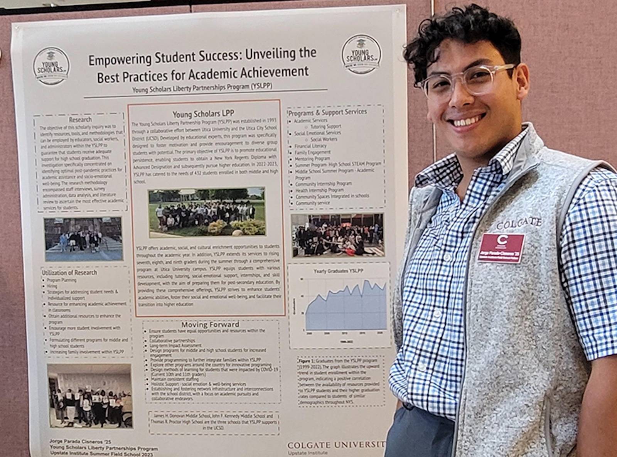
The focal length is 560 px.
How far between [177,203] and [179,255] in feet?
0.46

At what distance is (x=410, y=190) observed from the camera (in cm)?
147

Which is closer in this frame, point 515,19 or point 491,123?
point 491,123

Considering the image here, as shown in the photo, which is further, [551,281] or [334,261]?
[334,261]

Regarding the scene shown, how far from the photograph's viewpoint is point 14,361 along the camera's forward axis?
160 centimetres

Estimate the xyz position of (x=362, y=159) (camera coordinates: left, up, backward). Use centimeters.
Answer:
(-14, 18, -146)

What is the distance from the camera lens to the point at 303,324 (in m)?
1.49

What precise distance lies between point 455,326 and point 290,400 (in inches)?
28.6

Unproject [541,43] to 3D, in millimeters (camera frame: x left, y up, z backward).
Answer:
(-596, 473, -1428)

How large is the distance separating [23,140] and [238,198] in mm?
620

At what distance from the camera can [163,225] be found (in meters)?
1.52

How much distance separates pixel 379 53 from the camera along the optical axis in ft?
4.73

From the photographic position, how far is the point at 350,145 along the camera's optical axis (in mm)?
1461

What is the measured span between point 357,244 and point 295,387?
16.5 inches

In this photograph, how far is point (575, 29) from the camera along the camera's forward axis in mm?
1425

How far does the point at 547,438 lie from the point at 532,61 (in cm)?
98

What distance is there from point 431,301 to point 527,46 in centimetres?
83

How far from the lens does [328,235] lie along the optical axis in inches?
58.5

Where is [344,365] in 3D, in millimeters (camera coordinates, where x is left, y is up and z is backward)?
(-95, -366, -1490)

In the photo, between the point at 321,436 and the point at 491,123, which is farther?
the point at 321,436

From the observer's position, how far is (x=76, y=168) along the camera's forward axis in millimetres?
1533
